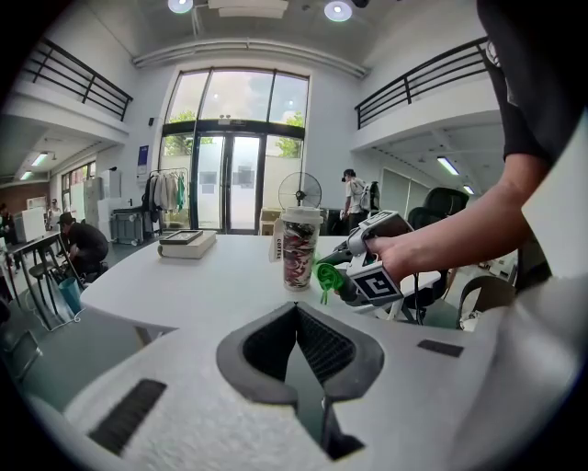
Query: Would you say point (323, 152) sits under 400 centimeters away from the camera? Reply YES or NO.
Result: YES.
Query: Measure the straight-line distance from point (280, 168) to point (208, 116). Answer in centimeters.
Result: 229.7
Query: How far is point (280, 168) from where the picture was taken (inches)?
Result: 126.6
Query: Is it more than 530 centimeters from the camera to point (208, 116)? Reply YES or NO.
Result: NO.
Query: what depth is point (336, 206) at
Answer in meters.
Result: 3.434
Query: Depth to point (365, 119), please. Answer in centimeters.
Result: 271.0
